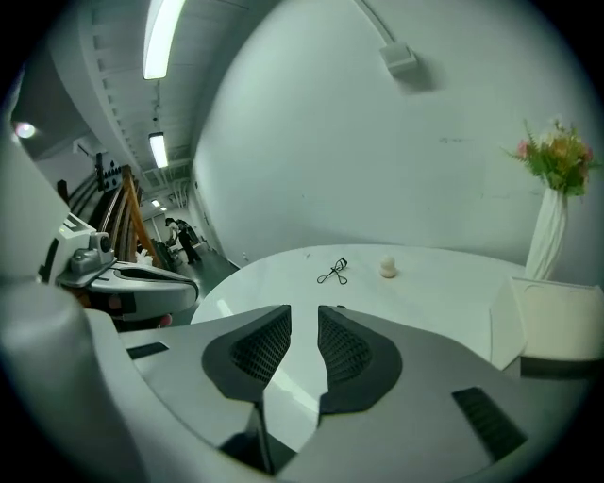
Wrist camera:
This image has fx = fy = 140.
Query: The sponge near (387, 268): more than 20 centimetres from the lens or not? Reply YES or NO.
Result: YES
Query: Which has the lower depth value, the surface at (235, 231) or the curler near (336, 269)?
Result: the curler near (336, 269)
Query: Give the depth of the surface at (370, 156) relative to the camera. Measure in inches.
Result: 15.4 inches
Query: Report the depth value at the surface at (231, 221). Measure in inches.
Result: 62.4 inches
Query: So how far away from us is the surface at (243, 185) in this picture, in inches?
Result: 41.0 inches
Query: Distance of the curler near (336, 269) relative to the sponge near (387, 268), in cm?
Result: 14.3 centimetres
